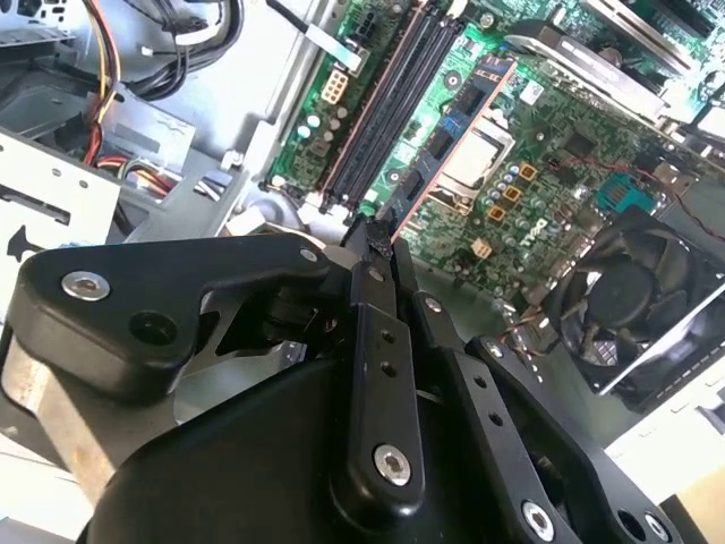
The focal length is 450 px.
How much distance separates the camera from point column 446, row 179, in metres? 0.325 metres.
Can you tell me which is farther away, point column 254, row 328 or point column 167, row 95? Point column 167, row 95.
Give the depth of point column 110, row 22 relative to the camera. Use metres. 0.285 metres.
